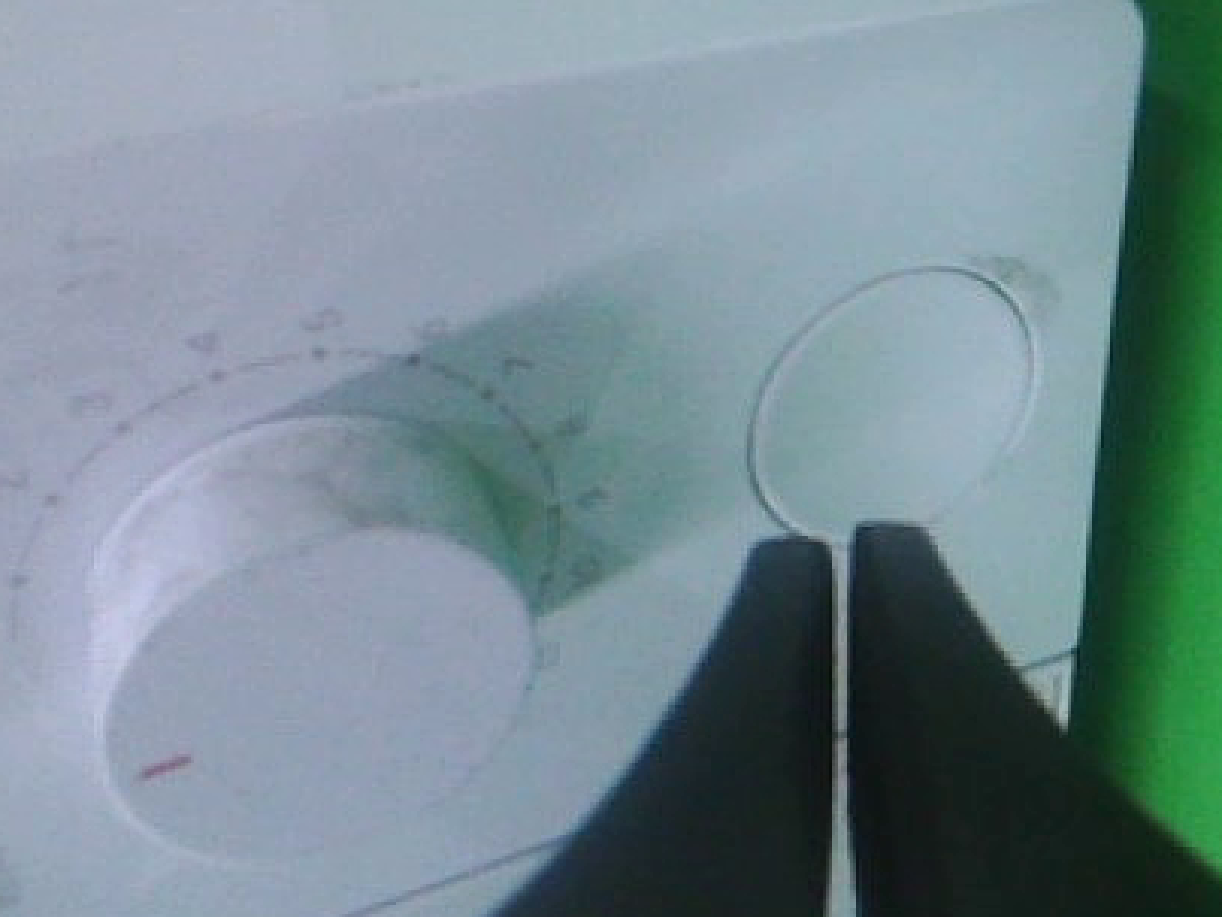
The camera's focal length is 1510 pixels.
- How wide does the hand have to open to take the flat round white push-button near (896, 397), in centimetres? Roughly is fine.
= 3
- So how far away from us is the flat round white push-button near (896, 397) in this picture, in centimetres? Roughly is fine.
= 16
